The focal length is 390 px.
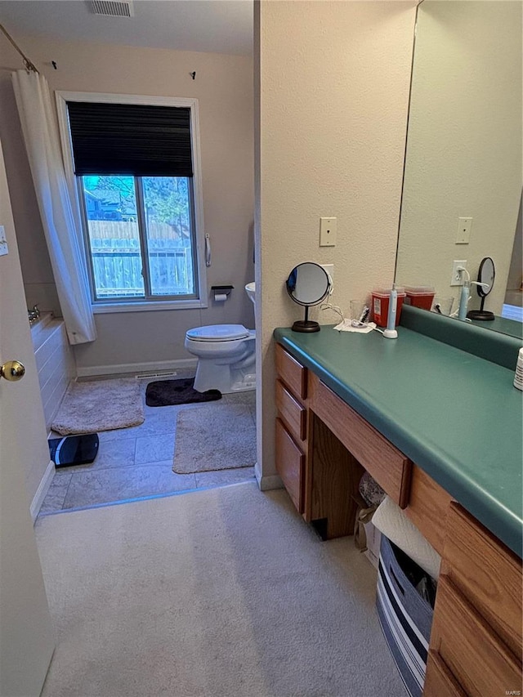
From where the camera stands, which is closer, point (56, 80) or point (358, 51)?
point (358, 51)

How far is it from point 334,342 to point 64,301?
2.49 metres

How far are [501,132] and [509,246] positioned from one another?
376 millimetres

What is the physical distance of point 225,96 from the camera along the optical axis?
3.16 metres

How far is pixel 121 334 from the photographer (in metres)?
3.49

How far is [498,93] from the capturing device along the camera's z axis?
4.16 ft

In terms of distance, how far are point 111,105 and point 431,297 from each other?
2858 millimetres

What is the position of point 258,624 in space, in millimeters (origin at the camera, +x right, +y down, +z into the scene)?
(-10, 923, 1304)

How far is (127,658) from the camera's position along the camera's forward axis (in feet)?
3.95

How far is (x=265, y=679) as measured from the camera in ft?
3.76

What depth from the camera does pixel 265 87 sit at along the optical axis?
1467 mm

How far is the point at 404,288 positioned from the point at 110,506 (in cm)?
170

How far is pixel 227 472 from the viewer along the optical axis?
211cm

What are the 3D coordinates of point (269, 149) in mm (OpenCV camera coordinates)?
(30, -778, 1527)

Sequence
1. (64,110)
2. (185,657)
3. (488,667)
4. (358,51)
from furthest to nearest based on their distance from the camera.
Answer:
1. (64,110)
2. (358,51)
3. (185,657)
4. (488,667)

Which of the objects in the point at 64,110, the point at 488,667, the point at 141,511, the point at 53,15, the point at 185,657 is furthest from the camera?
the point at 64,110

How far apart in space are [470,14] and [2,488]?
6.93ft

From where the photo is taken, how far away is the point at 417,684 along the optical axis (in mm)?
1057

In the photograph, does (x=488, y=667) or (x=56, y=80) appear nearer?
(x=488, y=667)

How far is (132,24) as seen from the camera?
8.53 ft

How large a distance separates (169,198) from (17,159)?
114cm

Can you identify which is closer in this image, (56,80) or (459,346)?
(459,346)

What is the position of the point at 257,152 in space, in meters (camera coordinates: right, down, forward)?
(-0.02, -0.78, 1.56)
